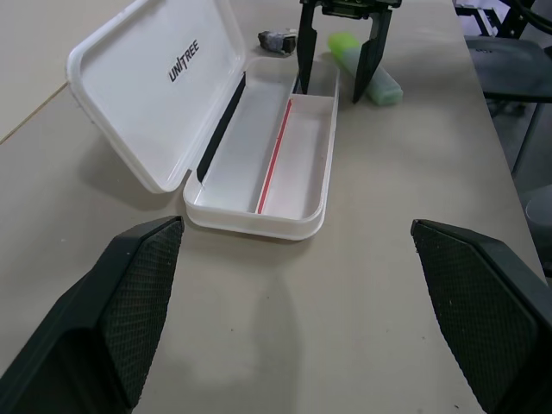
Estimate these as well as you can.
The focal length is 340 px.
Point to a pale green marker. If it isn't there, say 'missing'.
[384, 88]

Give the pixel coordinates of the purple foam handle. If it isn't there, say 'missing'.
missing

